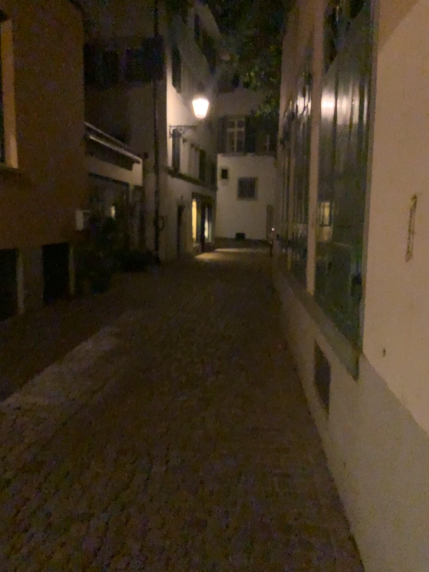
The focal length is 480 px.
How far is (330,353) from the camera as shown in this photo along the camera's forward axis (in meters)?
2.95

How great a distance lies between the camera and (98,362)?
16.1 feet

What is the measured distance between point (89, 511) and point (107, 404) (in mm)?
1406

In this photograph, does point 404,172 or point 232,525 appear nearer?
point 404,172

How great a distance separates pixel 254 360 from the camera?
499 cm

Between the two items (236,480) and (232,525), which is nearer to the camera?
(232,525)

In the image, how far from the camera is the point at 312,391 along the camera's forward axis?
3.49 metres

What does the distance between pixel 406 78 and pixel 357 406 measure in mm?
1391

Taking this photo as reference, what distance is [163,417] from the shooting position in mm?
3615

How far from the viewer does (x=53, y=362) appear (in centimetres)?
486

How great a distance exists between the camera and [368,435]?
2000 millimetres

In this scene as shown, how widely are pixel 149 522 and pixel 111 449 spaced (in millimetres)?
839

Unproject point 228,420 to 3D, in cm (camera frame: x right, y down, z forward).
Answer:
(11, 103, 355)

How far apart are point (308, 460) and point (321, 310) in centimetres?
94

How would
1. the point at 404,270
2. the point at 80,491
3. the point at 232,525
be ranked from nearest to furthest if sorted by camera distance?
the point at 404,270
the point at 232,525
the point at 80,491

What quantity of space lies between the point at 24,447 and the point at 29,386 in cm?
109

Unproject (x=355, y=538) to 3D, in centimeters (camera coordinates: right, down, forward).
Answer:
(64, 116, 217)

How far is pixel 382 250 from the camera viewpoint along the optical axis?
72.9 inches

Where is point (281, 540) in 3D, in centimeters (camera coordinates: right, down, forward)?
(32, 122, 225)

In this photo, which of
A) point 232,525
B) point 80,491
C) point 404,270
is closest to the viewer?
point 404,270

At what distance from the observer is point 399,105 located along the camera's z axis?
1671 millimetres

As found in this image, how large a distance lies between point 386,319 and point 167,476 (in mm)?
1694
